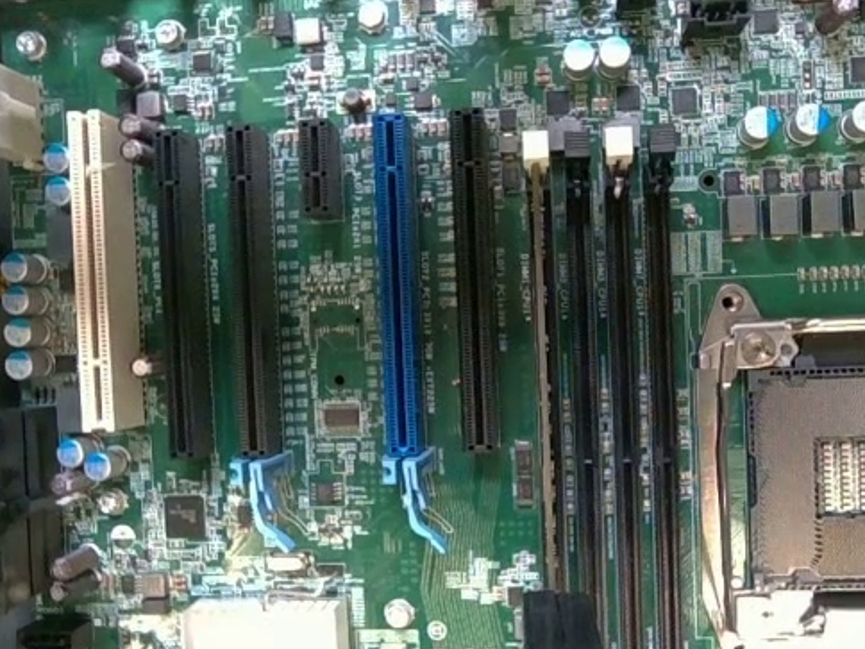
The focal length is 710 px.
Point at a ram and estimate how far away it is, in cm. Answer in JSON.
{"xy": [551, 394], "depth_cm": 18.9}
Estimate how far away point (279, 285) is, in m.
0.197
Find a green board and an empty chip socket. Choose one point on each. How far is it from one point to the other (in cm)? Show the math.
Green board: at (340, 320), depth ≈ 19.6 cm
Empty chip socket: at (855, 455), depth ≈ 18.4 cm
Difference in the image plane ≈ 14.2 cm
Depth difference = 19.6 − 18.4 = 1.2 cm
Total distance = √(difference in the image plane² + depth difference²) = √(14.2² + 1.2²) = 14.3 cm
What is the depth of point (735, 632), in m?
0.184
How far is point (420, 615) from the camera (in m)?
0.196
